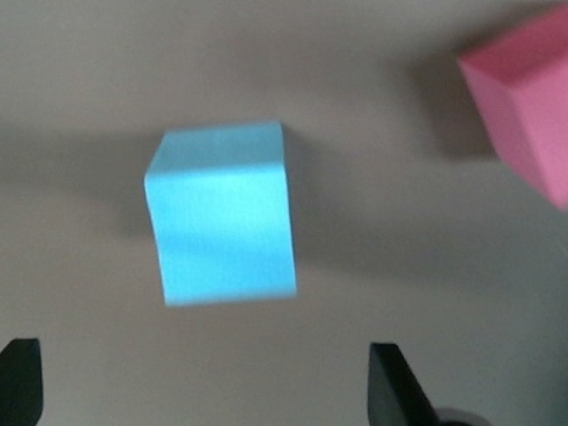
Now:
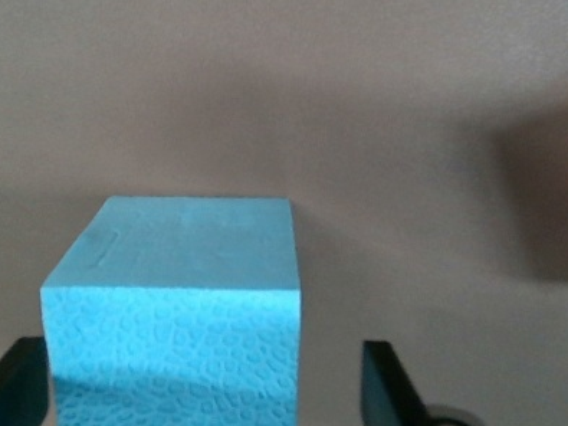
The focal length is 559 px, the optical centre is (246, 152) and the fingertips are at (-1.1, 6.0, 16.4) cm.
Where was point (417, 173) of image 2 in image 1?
[363, 96]
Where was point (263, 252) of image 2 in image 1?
[265, 153]
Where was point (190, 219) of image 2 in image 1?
[219, 140]
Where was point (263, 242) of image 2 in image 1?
[265, 148]
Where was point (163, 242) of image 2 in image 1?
[205, 153]
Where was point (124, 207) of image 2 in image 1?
[177, 137]
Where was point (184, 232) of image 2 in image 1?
[217, 147]
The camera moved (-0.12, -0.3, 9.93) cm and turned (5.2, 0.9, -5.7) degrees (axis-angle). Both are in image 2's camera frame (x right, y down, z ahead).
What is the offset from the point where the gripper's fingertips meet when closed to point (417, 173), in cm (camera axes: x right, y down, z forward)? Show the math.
In image 1: (363, 96)
Lens distortion: small
With the camera's turn undone = (363, 96) rotated by (-5.2, -0.9, 5.7) degrees = (356, 158)
Disparity in x = 356 - 417 = -61 px
Pixels from centre = 356 - 246 = 110 px
Depth = (focal length * move right - pixels from centre * move ahead) / disparity = (559 * (-0.12) - 110 * 9.93) / (-61) = (-67.08 - 1092.3) / (-61) = -1159.38 / (-61) = 19.0 cm
Right of the camera = (x - centre x) * depth / focal length = (417 - 246) * 19.0 / 559 = 5.8 cm
Down from the camera = (y - centre y) * depth / focal length = (173 - 152) * 19.0 / 559 = 0.7 cm
Offset = (right, down, depth) - fingertips = (5.8, 0.7, 19.0) - (-1.1, 6.0, 16.4) = (6.9, -5.3, 2.6) cm
Between the fingers? no
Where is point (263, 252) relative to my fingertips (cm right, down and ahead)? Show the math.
In image 1: (265, 153)
Lens distortion: small
With the camera's turn undone = (265, 153) rotated by (-5.2, -0.9, 5.7) degrees = (254, 205)
Disparity in y = 205 - 252 = -47 px
Pixels from centre = 205 - 152 = 53 px
Depth = (focal length * move down - pixels from centre * move ahead) / disparity = (559 * (-0.3) - 53 * 9.93) / (-47) = (-167.7 - 526.29) / (-47) = -693.99 / (-47) = 14.8 cm
Right of the camera = (x - centre x) * depth / focal length = (263 - 246) * 14.8 / 559 = 0.5 cm
Down from the camera = (y - centre y) * depth / focal length = (252 - 152) * 14.8 / 559 = 2.6 cm
Offset = (right, down, depth) - fingertips = (0.5, 2.6, 14.8) - (-1.1, 6.0, 16.4) = (1.6, -3.4, -1.6) cm
Between the fingers? no
